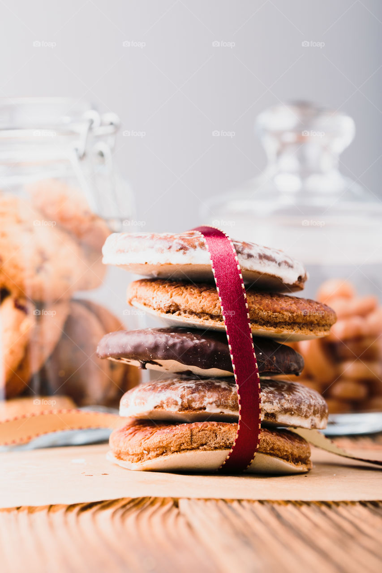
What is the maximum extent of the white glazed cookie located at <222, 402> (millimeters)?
Approximately 81 mm.
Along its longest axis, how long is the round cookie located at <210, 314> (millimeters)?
81 mm or so.
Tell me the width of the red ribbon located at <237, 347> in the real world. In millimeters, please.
Somewhere near 9 mm.
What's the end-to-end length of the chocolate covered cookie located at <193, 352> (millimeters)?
80 mm end to end.
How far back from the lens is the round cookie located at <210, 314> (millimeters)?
The depth is 322 mm.
